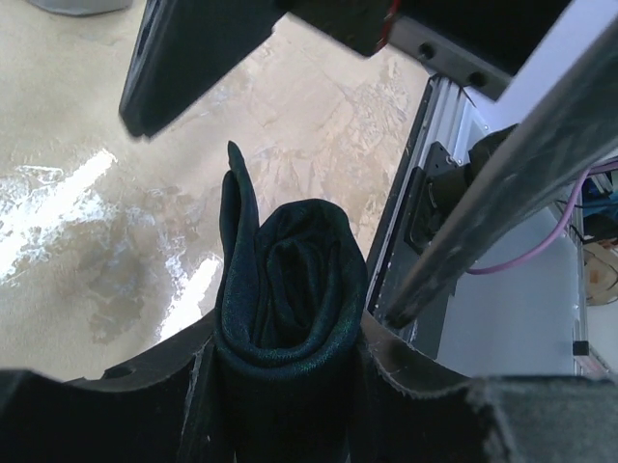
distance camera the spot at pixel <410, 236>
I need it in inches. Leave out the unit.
18.5

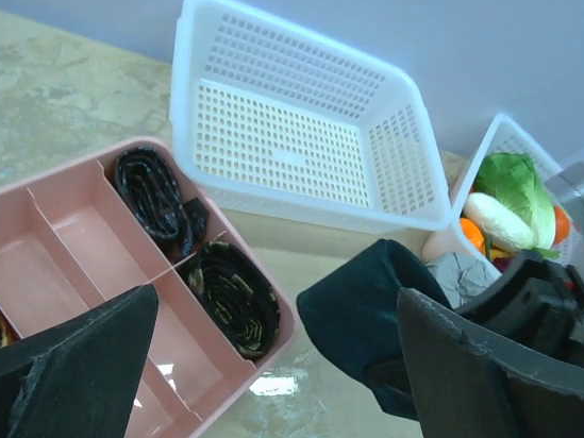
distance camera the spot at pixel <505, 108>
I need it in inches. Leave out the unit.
26.9

